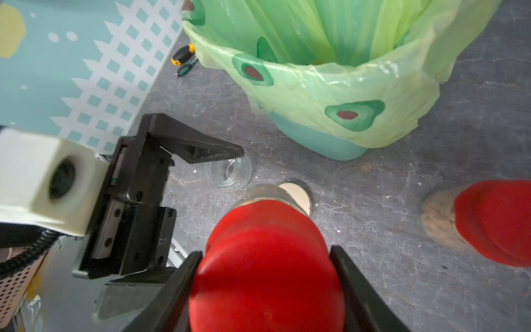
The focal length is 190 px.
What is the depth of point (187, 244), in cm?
43.0
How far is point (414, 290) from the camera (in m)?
0.264
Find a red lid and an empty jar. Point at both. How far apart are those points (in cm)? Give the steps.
Red lid: pixel (266, 259), depth ≈ 7.9 cm
Empty jar: pixel (228, 173), depth ≈ 43.0 cm
Offset across the image ≈ 7.8 cm
Depth offset = 43.0 − 7.9 = 35.1 cm
Total distance = √(offset across the image² + depth offset²) = √(7.8² + 35.1²) = 36.0 cm
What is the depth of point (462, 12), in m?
0.093
